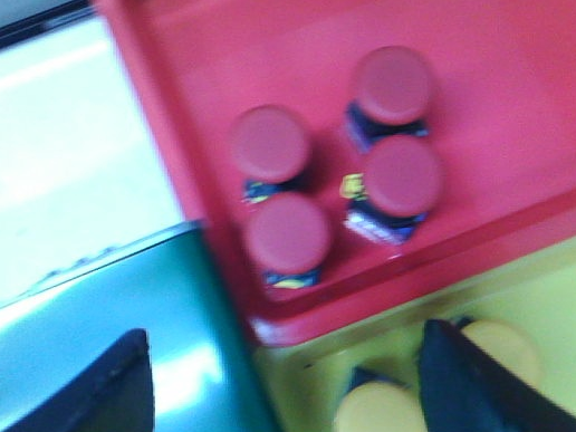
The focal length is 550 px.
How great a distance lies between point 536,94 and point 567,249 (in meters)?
0.093

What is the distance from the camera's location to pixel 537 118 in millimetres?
326

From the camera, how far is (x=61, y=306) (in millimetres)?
248

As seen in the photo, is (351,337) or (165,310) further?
(351,337)

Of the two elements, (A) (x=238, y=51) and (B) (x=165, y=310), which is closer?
(B) (x=165, y=310)

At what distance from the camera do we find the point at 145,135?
13.37 inches

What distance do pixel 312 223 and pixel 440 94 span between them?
0.465 ft

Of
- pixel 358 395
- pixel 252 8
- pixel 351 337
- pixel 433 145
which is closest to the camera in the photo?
pixel 358 395

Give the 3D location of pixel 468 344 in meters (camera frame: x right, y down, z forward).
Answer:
(0.033, 0.023, 0.101)

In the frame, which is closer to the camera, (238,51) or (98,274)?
(98,274)

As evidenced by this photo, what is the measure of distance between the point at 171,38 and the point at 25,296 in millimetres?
185

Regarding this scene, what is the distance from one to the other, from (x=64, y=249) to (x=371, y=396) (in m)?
0.202

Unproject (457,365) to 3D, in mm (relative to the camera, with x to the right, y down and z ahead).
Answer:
(28, 25, 93)

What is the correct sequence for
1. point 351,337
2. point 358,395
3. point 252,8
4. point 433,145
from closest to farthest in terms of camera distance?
point 358,395
point 351,337
point 433,145
point 252,8

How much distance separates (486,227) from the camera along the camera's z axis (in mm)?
310

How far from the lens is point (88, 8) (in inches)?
14.04

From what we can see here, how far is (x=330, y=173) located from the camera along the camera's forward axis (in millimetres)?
327

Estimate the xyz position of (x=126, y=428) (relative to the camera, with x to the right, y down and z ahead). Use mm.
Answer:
(-28, 36, 94)

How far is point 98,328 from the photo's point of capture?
0.809 feet

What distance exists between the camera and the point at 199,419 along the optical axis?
239 mm

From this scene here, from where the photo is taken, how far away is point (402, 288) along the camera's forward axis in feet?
0.932

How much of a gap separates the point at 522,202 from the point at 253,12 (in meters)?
0.200

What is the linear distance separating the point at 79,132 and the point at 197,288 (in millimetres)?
153
